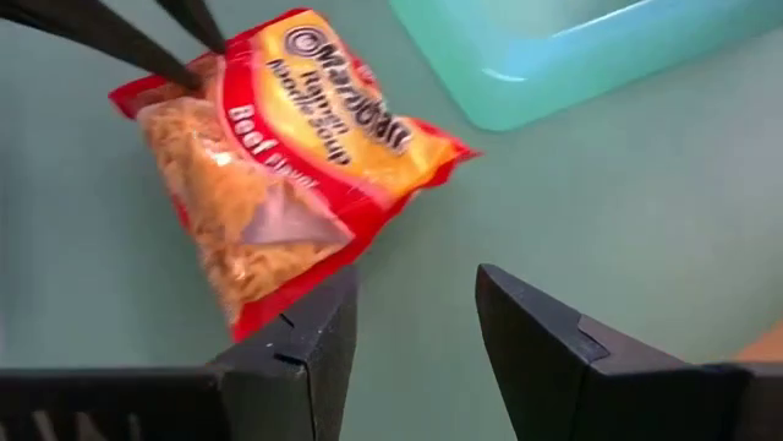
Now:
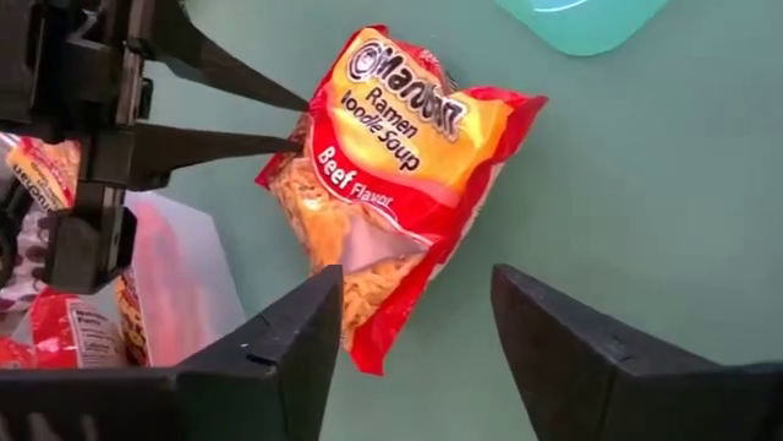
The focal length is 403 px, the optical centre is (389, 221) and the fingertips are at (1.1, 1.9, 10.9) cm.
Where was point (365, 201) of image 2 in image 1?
[284, 176]
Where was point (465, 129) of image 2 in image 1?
[409, 150]
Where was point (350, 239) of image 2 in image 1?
[264, 209]
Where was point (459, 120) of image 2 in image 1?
[406, 141]
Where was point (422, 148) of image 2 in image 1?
[356, 149]
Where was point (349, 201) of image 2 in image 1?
[264, 169]
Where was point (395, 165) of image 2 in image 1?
[323, 154]
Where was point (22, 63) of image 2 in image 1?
out of view
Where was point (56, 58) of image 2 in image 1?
out of view
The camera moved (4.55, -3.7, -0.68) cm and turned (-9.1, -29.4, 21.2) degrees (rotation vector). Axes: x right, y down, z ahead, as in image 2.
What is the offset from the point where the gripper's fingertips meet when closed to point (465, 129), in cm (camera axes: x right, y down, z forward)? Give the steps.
In image 1: (409, 150)
Lens distortion: small
Without the rotation = (409, 150) rotated by (9.1, 29.4, -21.2) degrees = (595, 18)
Shift in x = 595 - 465 = 130 px
Pixels from centre = 595 - 389 = 206 px
Depth = (focal length · move right - pixels from centre · move ahead) / shift = (403 · 4.55 - 206 · (-0.68)) / 130 = (1833.65 - (-140.08)) / 130 = 1973.73 / 130 = 15.2 cm
Right of the camera = (x - centre x) · depth / focal length = (465 - 389) · 15.2 / 403 = 2.9 cm
Down from the camera = (y - centre y) · depth / focal length = (129 - 221) · 15.2 / 403 = -3.5 cm
Offset = (right, down, depth) - fingertips = (2.9, -3.5, 15.2) - (1.1, 1.9, 10.9) = (1.8, -5.4, 4.3) cm
Would the fingertips close on that exact spot? no
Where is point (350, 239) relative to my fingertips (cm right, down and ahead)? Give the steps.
In image 1: (264, 209)
Lens distortion: small
Without the rotation = (264, 209) rotated by (9.1, 29.4, -21.2) degrees = (463, 153)
Shift in x = 463 - 350 = 113 px
Pixels from centre = 463 - 389 = 74 px
Depth = (focal length · move right - pixels from centre · move ahead) / shift = (403 · 4.55 - 74 · (-0.68)) / 113 = (1833.65 - (-50.32)) / 113 = 1883.97 / 113 = 16.7 cm
Right of the camera = (x - centre x) · depth / focal length = (350 - 389) · 16.7 / 403 = -1.6 cm
Down from the camera = (y - centre y) · depth / focal length = (239 - 221) · 16.7 / 403 = 0.7 cm
Offset = (right, down, depth) - fingertips = (-1.6, 0.7, 16.7) - (1.1, 1.9, 10.9) = (-2.7, -1.2, 5.8) cm
Would the fingertips close on that exact spot? no
